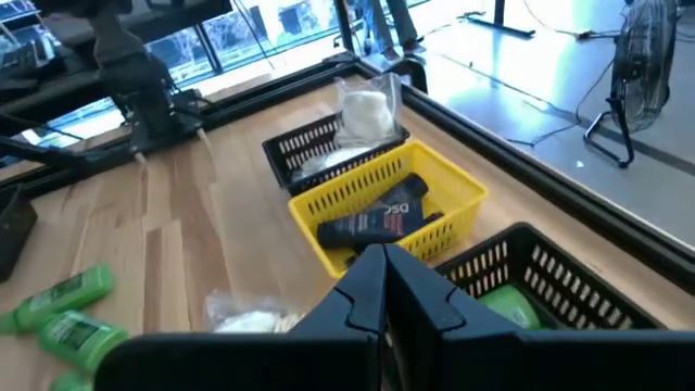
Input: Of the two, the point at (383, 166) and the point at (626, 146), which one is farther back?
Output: The point at (626, 146)
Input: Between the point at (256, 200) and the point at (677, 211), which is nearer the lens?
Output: The point at (256, 200)
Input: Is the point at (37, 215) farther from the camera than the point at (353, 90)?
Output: Yes
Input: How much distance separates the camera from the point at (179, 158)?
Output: About 57 cm
